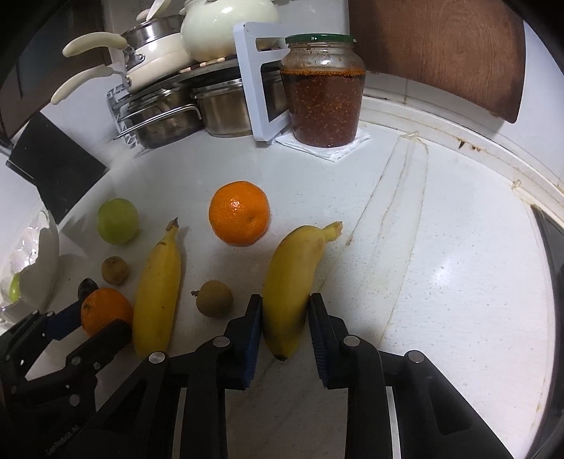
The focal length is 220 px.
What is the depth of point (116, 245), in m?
0.186
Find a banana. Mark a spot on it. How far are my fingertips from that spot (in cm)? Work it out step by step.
Where the fingertips would meet: at (286, 302), depth ≈ 12.9 cm
Banana: at (290, 273), depth ≈ 11.6 cm
Ahead = object depth - fingertip depth = 11.6 - 12.9 = -1.3 cm
Right of the fingertips ≈ 0.2 cm
Down from the fingertips ≈ -2.0 cm
Total distance = √(ahead² + right² + down²) = √((-1.3)² + 0.2² + (-2.0)²) = 2.4 cm
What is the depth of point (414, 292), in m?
0.126
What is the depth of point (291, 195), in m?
0.200
